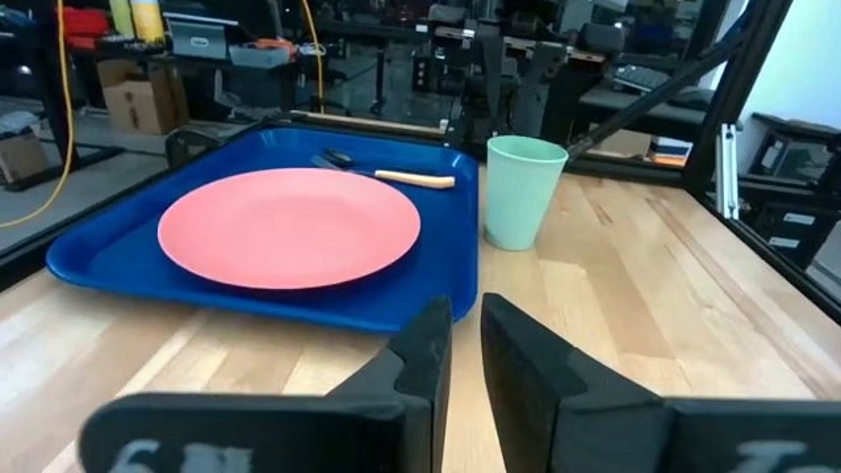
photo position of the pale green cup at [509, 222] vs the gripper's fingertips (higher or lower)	Higher
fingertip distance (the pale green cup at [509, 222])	361 mm
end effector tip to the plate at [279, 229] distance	382 mm
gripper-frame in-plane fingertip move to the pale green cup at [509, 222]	Right 80 mm, down 83 mm
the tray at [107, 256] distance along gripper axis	259 mm
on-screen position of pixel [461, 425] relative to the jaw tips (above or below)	Below
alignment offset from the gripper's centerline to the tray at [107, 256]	Left 302 mm, down 90 mm
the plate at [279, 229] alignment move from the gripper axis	Left 166 mm, down 87 mm
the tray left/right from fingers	Left 302 mm
